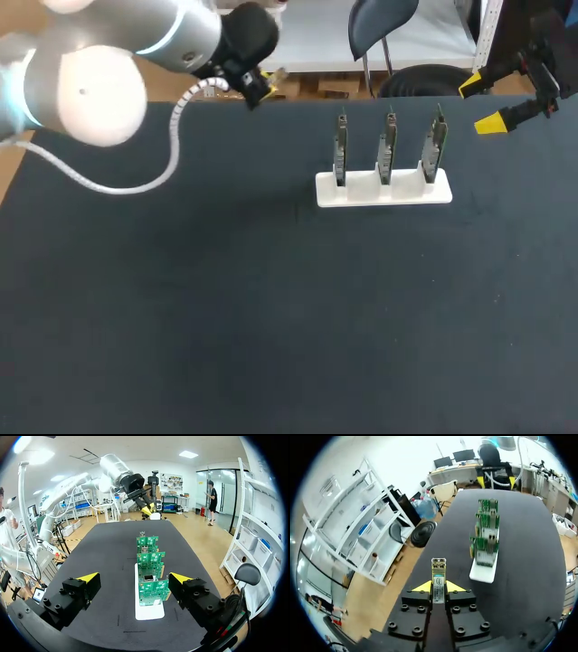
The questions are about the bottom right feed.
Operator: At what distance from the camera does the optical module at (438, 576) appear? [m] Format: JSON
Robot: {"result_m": 0.101}
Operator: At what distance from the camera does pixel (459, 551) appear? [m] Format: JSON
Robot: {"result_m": 0.350}
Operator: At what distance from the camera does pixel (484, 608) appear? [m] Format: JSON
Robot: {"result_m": 0.202}
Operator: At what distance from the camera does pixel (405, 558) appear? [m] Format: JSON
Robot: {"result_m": 1.512}
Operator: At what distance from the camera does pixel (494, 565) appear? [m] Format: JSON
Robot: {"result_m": 0.261}
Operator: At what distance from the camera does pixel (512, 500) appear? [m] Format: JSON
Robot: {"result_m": 0.392}
